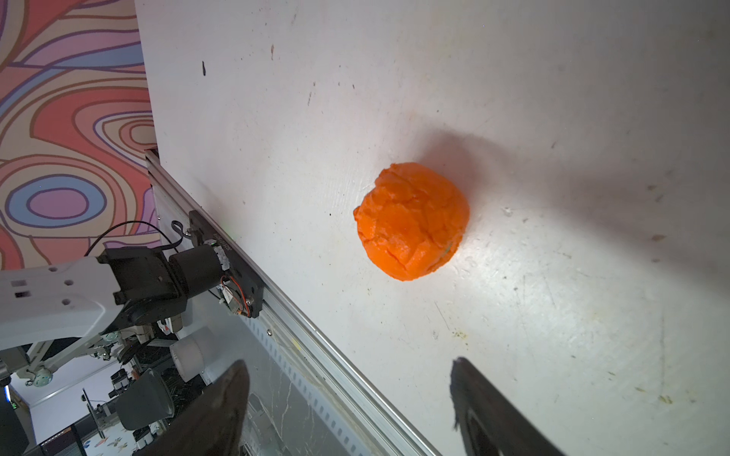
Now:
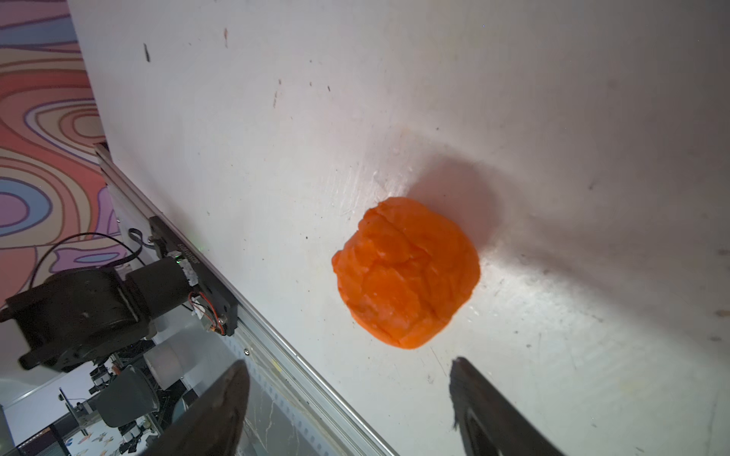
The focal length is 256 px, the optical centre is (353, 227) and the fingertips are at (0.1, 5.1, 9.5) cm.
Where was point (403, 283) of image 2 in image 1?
[407, 214]
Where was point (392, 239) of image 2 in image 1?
[400, 185]
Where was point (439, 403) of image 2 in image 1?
[443, 360]
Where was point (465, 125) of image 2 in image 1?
[459, 107]
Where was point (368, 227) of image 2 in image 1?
[382, 180]
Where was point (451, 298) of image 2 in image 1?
[444, 228]
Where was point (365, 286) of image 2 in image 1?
[379, 219]
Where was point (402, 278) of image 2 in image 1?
[406, 210]
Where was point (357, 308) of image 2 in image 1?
[372, 240]
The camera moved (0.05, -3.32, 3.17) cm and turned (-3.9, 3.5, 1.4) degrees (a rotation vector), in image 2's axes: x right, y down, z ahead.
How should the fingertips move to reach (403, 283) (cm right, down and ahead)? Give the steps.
In image 1: (407, 214)
Lens distortion: small
Without the rotation = (407, 214) rotated by (3.9, -3.5, -1.4) degrees = (391, 196)
Disparity in y = 196 − 283 = -87 px
Pixels from centre = 196 − 227 = -31 px
Depth = (focal length × move down − pixels from centre × move ahead) / disparity = (256 × (-3.32) − (-31) × 3.17) / (-87) = (-849.92 − (-98.27)) / (-87) = -751.65 / (-87) = 8.6 cm
Right of the camera = (x − centre x) × depth / focal length = (403 − 353) × 8.6 / 256 = 1.7 cm
Down from the camera = (y − centre y) × depth / focal length = (283 − 227) × 8.6 / 256 = 1.9 cm
Offset = (right, down, depth) − fingertips = (1.7, 1.9, 8.6) − (0.1, 5.1, 9.5) = (1.6, -3.2, -0.9) cm
Would the fingertips close on that exact spot? no
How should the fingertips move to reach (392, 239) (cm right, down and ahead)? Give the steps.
In image 1: (400, 185)
Lens distortion: small
Without the rotation = (400, 185) rotated by (3.9, -3.5, -1.4) degrees = (383, 166)
Disparity in y = 166 − 239 = -73 px
Pixels from centre = 166 − 227 = -61 px
Depth = (focal length × move down − pixels from centre × move ahead) / disparity = (256 × (-3.32) − (-61) × 3.17) / (-73) = (-849.92 − (-193.37)) / (-73) = -656.55 / (-73) = 9.0 cm
Right of the camera = (x − centre x) × depth / focal length = (392 − 353) × 9.0 / 256 = 1.4 cm
Down from the camera = (y − centre y) × depth / focal length = (239 − 227) × 9.0 / 256 = 0.4 cm
Offset = (right, down, depth) − fingertips = (1.4, 0.4, 9.0) − (0.1, 5.1, 9.5) = (1.3, -4.7, -0.5) cm
Would the fingertips close on that exact spot? no
